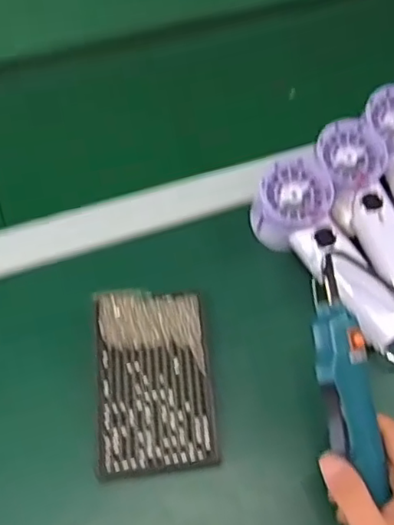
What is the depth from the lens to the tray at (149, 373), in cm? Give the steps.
Opposite edges: (136, 289), (156, 474)
Actual span parallel to the image plane: about 14.6 cm
Apparent span = sqrt((156 - 136)^2 + (474 - 289)^2) = 186 px
Focal length: about 600 px
Distance from the camera = focal length * actual span / apparent span = 600 * 14.6 / 186 = 47.1 cm
